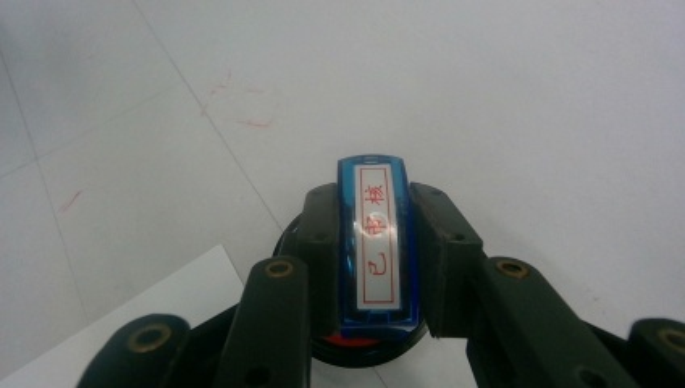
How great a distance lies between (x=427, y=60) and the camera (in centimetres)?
20.2

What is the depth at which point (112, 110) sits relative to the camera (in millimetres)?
206

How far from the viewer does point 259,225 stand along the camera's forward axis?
0.542 feet

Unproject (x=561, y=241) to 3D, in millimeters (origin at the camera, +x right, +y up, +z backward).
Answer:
(94, -21, -149)

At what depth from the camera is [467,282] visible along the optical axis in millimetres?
74

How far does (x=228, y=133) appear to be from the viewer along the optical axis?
19.1cm

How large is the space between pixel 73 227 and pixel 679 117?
30.4 centimetres

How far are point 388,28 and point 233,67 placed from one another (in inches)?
3.87

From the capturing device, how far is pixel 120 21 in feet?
0.794

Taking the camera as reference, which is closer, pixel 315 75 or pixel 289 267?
pixel 289 267

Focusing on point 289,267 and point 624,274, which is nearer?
point 289,267

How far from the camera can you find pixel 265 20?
23.0 centimetres

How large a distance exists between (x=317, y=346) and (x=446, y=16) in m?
0.202

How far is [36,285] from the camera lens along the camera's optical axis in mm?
162

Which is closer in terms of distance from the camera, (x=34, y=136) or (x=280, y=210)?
(x=280, y=210)

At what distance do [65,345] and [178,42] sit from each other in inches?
7.15

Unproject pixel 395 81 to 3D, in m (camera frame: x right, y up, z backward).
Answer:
(0.030, 0.063, -0.197)

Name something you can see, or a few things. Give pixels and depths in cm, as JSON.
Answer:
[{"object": "stamp", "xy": [377, 243], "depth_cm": 8.4}]
